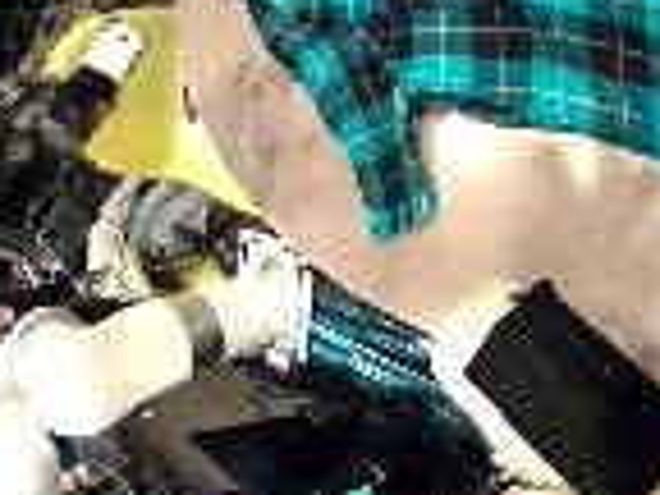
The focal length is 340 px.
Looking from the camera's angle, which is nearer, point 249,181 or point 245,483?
point 245,483

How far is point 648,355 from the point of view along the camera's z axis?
17.7 cm

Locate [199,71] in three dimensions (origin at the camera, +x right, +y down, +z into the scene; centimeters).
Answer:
(-16.3, -23.1, 41.8)

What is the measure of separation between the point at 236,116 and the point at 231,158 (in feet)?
0.16

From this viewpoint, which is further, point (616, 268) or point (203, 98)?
point (203, 98)

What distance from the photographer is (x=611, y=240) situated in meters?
0.19

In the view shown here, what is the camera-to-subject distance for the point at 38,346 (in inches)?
9.79

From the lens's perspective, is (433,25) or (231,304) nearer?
(433,25)

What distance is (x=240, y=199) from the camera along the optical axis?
2.865ft

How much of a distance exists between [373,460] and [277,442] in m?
0.16

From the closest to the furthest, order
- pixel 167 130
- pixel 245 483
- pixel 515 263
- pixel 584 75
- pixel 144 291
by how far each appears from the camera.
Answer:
pixel 584 75 → pixel 515 263 → pixel 245 483 → pixel 167 130 → pixel 144 291

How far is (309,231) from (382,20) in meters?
0.20

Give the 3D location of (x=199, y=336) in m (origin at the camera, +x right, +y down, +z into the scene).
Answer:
(-0.140, 0.090, 0.348)

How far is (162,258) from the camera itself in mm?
1484

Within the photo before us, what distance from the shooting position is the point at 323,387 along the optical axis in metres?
0.46

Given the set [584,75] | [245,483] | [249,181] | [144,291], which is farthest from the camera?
[144,291]

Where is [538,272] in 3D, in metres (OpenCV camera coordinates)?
(0.149, 0.012, 0.226)

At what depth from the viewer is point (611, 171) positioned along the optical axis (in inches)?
7.44

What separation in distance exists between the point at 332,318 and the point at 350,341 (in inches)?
1.49

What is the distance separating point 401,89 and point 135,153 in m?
0.92

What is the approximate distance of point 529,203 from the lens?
226 millimetres

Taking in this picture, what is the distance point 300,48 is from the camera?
0.31 meters

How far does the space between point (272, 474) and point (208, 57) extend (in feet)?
1.64
